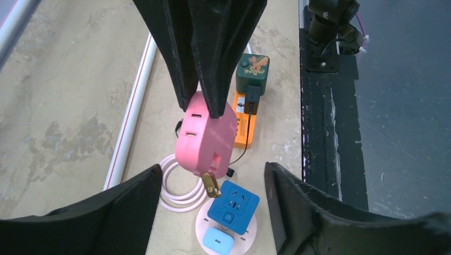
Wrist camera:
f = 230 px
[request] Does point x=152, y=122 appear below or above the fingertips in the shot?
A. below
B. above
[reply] B
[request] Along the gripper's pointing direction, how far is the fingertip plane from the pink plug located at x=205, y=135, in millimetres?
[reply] 10 mm.
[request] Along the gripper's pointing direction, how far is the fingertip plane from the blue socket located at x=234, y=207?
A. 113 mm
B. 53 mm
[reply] B
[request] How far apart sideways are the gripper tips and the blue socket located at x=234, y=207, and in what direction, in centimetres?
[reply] 1.6 cm to the right.
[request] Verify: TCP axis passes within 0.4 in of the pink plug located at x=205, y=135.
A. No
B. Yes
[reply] A
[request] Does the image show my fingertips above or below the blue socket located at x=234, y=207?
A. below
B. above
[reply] B
